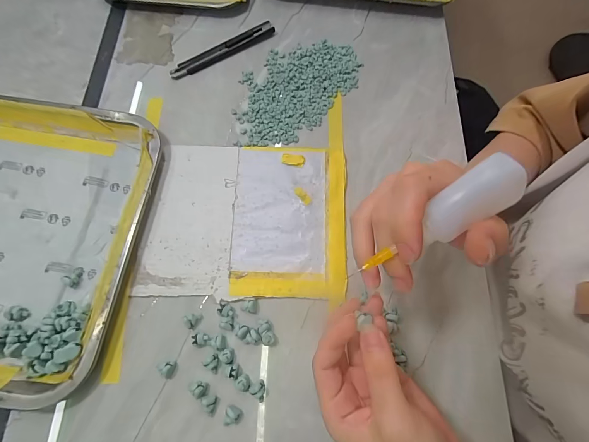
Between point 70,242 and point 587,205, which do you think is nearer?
point 587,205

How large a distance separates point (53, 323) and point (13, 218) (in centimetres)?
11.5

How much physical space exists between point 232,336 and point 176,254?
0.092 meters

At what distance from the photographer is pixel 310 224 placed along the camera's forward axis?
0.967 feet

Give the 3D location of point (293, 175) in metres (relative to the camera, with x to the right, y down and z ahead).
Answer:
(-0.001, -0.046, 0.310)

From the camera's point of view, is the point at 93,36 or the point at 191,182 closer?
the point at 191,182

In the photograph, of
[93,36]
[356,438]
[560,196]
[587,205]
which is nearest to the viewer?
[356,438]

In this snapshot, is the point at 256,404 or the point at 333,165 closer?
the point at 256,404

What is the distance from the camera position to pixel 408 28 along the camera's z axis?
398mm

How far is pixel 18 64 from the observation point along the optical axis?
0.359 metres

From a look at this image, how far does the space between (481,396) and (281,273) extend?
0.206 metres

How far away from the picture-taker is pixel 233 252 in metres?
0.284

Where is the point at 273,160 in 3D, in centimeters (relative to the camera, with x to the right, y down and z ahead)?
(-2.2, -6.3, 31.6)

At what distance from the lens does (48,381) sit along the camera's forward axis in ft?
0.802

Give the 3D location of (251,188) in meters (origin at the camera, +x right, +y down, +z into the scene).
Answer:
(-0.043, -0.033, 0.306)

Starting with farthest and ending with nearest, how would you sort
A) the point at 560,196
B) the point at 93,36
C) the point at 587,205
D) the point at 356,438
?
1. the point at 93,36
2. the point at 560,196
3. the point at 587,205
4. the point at 356,438

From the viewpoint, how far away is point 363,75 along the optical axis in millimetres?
361

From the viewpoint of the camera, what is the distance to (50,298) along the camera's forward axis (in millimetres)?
269

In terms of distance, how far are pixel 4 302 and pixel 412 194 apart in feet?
1.134

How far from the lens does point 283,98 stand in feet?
1.130

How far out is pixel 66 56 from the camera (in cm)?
36.3

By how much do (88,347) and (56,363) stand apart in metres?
0.030

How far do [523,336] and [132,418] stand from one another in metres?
0.319
